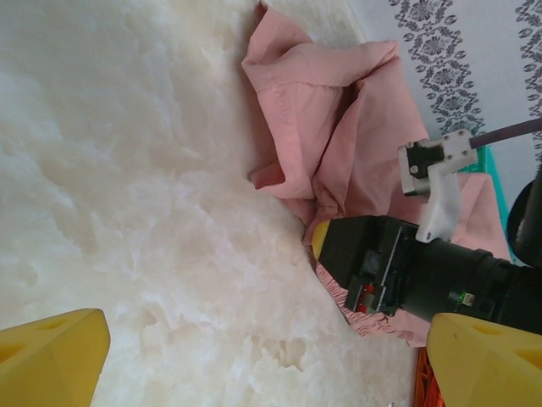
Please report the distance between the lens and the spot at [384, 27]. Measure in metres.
0.488 metres
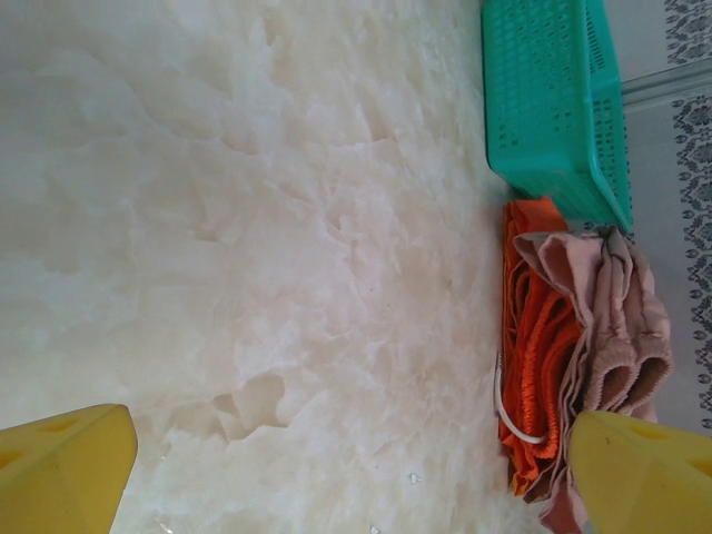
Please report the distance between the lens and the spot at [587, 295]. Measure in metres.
0.402 metres
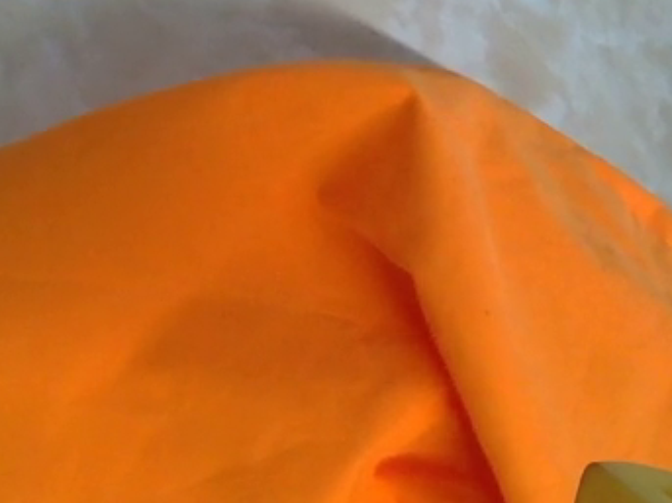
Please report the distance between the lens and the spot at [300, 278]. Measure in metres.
0.209 metres
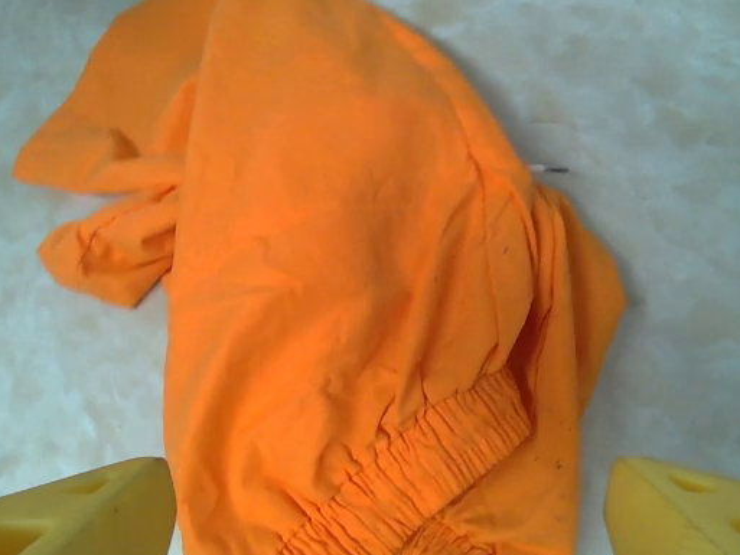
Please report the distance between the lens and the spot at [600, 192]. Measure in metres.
0.358 metres
